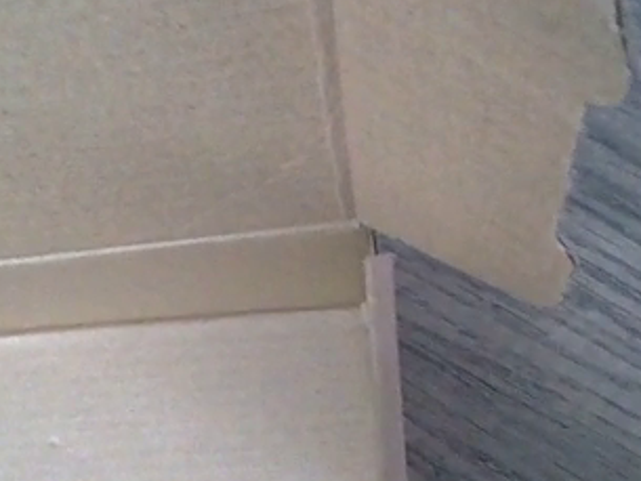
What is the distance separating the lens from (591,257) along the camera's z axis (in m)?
0.209

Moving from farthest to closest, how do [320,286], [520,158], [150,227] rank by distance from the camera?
[320,286], [150,227], [520,158]

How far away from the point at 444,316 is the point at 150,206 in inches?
3.44

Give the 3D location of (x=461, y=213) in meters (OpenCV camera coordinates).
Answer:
(0.022, -0.004, 0.130)

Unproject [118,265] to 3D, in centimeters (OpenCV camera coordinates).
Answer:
(-4.2, 0.5, 17.3)

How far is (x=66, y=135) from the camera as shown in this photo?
13.5cm

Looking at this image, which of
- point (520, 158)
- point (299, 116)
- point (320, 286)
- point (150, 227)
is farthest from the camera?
point (320, 286)

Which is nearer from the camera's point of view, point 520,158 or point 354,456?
point 520,158

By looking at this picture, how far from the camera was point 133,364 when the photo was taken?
21.1 cm

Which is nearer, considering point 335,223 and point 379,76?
point 379,76

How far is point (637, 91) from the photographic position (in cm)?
22.0

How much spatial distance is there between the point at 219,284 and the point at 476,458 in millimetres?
76

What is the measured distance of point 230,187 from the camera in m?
0.149

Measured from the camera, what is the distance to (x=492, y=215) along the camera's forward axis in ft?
0.405

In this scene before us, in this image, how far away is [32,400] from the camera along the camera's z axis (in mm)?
211

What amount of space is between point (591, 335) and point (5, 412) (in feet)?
0.498

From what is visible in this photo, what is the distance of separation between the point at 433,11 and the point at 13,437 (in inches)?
6.36

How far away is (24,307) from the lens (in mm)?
195

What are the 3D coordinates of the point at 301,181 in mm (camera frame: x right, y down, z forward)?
(-3, -10, 149)

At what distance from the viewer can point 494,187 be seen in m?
0.119

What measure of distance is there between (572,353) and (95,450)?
123mm

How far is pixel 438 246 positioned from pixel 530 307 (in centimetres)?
7.4
